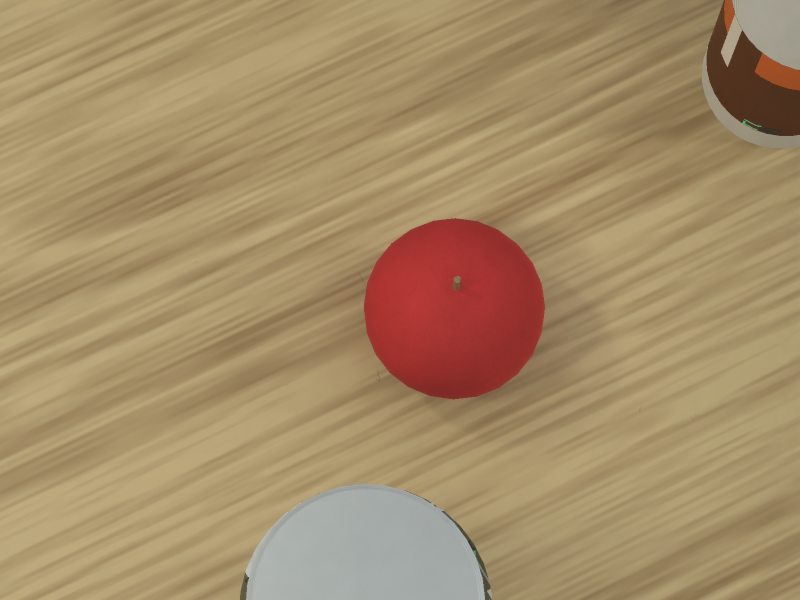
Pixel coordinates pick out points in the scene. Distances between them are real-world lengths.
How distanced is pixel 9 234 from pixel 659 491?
26.4cm

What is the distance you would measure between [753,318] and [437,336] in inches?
5.32

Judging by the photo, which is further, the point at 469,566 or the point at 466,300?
the point at 466,300

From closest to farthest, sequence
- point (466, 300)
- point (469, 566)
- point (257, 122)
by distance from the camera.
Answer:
point (469, 566) < point (466, 300) < point (257, 122)

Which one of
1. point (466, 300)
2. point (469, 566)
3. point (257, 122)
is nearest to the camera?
point (469, 566)

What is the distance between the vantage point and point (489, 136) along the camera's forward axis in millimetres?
932

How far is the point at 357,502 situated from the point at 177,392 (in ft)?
0.58

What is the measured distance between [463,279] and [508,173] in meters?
0.09

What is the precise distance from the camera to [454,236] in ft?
2.83

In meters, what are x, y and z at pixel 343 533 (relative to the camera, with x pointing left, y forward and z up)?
(0.017, 0.742, -0.072)

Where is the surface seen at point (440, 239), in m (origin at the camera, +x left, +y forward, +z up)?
(-0.014, 0.863, 0.022)

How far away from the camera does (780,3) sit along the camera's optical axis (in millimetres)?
827

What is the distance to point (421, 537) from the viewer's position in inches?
29.22

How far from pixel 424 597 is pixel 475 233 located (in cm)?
17.4

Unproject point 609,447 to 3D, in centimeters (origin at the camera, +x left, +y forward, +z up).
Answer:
(-7.8, 90.1, -5.5)

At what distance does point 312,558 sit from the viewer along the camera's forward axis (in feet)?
2.43

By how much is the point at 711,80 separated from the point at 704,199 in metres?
0.05

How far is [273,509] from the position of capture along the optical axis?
2.934 ft

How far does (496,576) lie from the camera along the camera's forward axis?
2.915 feet

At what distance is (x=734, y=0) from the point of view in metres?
0.85

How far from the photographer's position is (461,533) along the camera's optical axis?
0.74 meters
